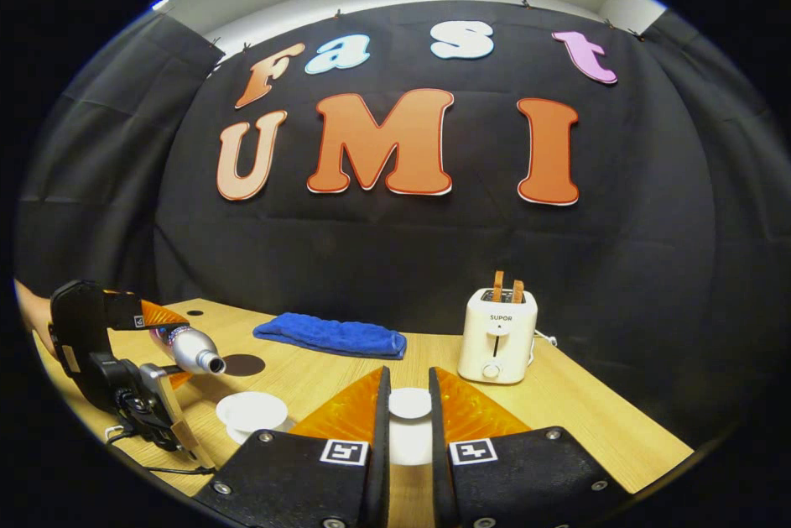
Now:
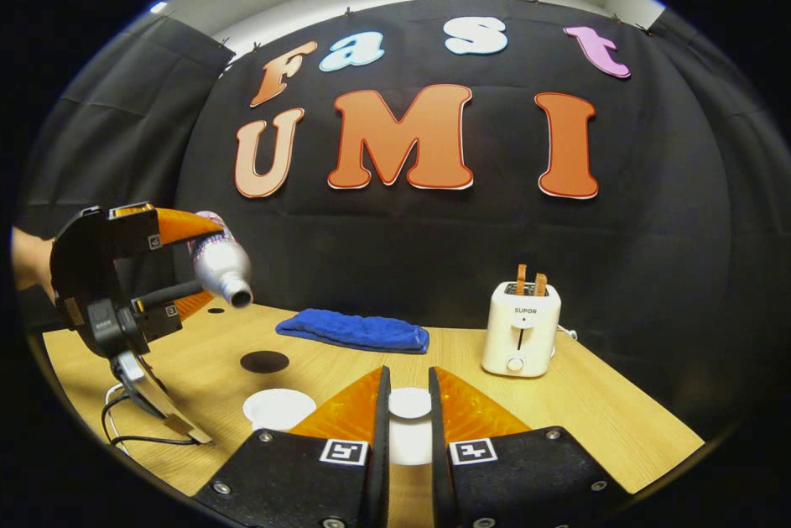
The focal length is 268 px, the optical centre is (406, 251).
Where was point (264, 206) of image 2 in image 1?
[244, 208]
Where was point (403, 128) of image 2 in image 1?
[384, 132]
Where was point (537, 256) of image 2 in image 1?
[515, 262]
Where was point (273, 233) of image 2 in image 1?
[251, 236]
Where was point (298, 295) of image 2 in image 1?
[275, 298]
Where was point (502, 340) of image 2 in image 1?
[477, 347]
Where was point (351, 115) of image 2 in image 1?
[333, 119]
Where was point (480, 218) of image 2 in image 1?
[457, 224]
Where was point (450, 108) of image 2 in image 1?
[431, 113]
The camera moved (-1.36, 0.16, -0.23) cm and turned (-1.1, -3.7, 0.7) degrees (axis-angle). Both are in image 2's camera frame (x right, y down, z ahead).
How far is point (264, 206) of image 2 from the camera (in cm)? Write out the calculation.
In image 1: (244, 208)
Lens distortion: too large to triangulate
Depth ≈ 75.5 cm
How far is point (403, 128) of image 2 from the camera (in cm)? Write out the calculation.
In image 1: (384, 132)
Lens distortion: too large to triangulate
Depth ≈ 61.4 cm
